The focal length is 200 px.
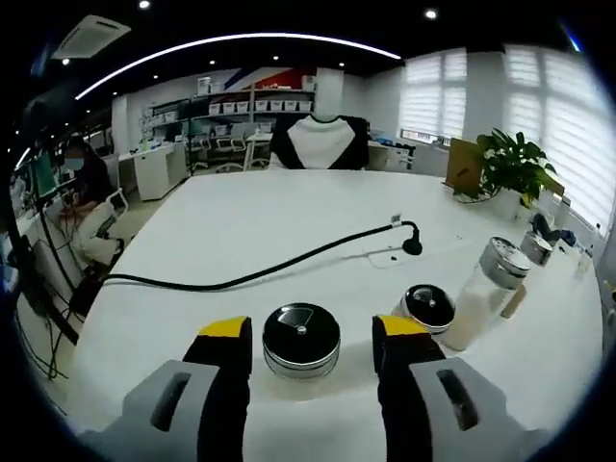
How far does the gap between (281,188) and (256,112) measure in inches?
168.87

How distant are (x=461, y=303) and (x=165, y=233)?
0.488 metres

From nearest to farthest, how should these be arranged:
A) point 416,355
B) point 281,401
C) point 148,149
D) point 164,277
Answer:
point 416,355
point 281,401
point 164,277
point 148,149

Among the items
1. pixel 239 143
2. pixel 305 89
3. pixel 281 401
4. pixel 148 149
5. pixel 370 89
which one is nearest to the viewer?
pixel 281 401

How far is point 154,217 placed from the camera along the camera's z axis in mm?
383

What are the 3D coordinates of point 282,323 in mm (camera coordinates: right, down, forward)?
(-18, 53, 104)

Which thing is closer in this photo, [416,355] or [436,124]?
[416,355]

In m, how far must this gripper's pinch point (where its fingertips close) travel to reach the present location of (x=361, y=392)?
0.103

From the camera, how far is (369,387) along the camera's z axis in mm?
136

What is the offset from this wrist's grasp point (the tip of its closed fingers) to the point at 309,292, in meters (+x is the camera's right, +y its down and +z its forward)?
(-0.004, 0.027, 0.119)

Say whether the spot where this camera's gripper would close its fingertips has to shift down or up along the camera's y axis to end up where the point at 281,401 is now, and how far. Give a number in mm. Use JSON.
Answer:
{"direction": "down", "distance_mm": 94}

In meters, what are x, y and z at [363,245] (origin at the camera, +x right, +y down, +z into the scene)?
(0.083, 0.028, 0.342)

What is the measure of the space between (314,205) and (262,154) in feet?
10.679

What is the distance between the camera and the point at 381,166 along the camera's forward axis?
288.5 centimetres

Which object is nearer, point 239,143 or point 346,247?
point 346,247

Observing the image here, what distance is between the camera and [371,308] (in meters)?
0.223

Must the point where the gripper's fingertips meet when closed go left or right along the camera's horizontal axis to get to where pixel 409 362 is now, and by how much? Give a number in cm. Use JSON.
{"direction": "right", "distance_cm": 4.0}

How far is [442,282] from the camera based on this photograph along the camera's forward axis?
0.261 meters

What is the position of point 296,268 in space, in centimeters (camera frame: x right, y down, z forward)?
(-2.5, 5.5, 28.2)

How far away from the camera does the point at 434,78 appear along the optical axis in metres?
2.209

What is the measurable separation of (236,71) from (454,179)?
5084 mm

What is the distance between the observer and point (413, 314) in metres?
0.111

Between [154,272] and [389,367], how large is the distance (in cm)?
32.0

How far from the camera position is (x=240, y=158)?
371.2cm

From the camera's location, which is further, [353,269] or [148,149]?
[148,149]

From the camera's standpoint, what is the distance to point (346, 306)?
0.741 ft

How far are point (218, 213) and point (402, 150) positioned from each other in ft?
9.866
